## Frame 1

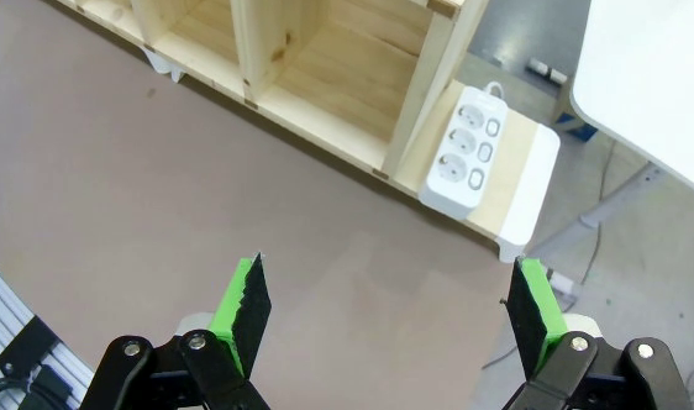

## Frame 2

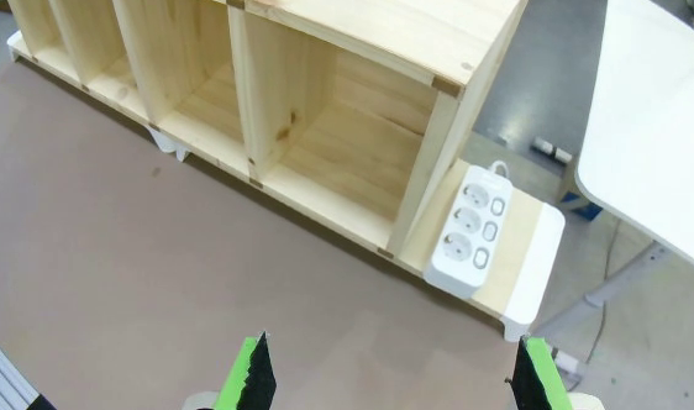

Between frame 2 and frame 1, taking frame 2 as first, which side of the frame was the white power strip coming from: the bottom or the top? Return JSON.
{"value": "the bottom"}
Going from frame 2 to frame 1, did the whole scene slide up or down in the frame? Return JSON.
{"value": "up"}
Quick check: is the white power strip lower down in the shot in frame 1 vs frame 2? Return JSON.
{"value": "no"}
